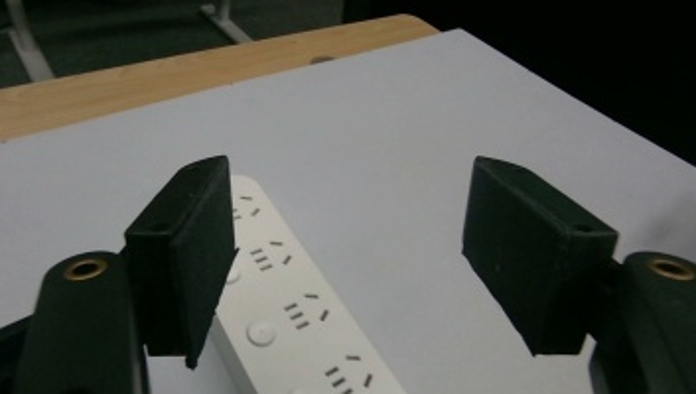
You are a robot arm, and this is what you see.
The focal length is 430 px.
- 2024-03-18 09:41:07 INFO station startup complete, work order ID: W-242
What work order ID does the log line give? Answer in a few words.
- W-242
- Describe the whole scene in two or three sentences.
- Two dark gripper fingers reach in from the left and right over a wooden table covered with a pale sheet. A white power strip with several sockets and round buttons lies on the sheet, partly hidden by the left finger. The background is dark, with some light-coloured furniture legs at the upper left.
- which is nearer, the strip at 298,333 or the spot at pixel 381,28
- the strip at 298,333
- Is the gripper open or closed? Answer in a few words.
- It is open.
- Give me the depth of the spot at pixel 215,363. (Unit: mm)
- ~236mm
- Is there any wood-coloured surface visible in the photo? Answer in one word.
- Yes
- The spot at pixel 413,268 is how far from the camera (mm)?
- ~320mm
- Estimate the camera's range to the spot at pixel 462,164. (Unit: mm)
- ~427mm
